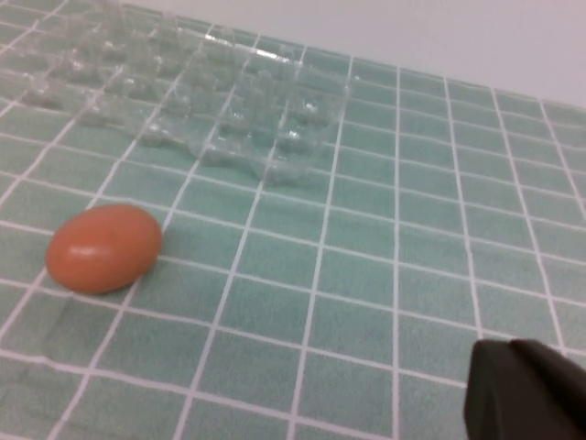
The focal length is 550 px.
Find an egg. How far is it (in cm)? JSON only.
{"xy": [111, 243], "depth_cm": 27.4}
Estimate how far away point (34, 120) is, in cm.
39.4
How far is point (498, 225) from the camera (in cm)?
39.1
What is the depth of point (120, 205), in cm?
30.0
